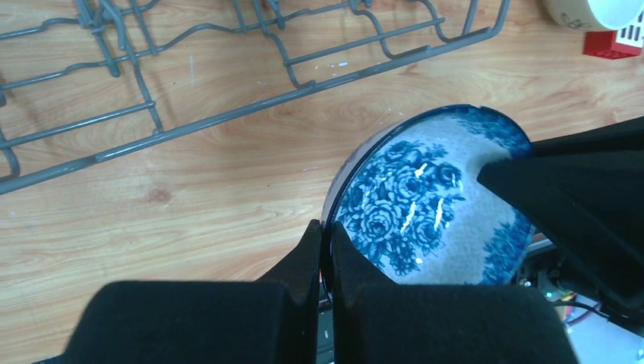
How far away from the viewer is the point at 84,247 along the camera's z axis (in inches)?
9.95

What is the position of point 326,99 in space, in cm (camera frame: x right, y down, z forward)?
(-0.1, -8.0, 30.5)

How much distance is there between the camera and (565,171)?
129mm

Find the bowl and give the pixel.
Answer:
[425, 205]

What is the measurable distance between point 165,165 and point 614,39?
521 mm

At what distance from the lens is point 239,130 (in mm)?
281

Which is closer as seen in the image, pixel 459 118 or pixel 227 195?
pixel 459 118

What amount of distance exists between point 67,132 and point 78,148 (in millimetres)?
13

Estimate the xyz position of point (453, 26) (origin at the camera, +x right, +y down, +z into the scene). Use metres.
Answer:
(0.132, -0.167, 0.342)

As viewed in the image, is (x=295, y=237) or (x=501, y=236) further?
(x=295, y=237)

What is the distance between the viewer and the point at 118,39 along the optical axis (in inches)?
9.24

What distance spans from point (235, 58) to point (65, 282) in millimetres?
221

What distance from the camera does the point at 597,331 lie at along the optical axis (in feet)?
1.721

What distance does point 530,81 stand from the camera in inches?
15.60

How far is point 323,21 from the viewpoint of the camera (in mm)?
291

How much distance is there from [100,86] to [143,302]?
267mm

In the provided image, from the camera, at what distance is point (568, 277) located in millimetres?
446

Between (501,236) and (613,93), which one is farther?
(613,93)
